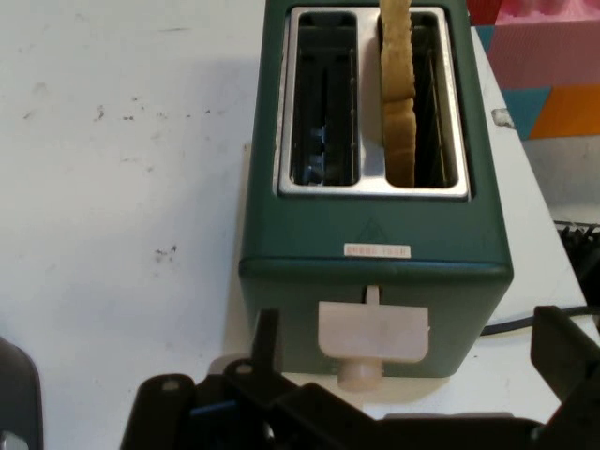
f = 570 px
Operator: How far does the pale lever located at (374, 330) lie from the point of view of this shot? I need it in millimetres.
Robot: approximately 262 millimetres
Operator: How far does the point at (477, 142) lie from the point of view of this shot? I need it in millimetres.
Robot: approximately 295 millimetres
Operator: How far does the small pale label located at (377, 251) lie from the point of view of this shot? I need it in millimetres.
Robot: approximately 257 millimetres
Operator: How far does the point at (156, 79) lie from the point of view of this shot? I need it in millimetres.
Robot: approximately 555 millimetres
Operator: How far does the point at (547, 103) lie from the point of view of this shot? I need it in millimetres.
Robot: approximately 1136 millimetres
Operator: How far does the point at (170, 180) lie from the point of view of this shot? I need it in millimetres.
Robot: approximately 490 millimetres
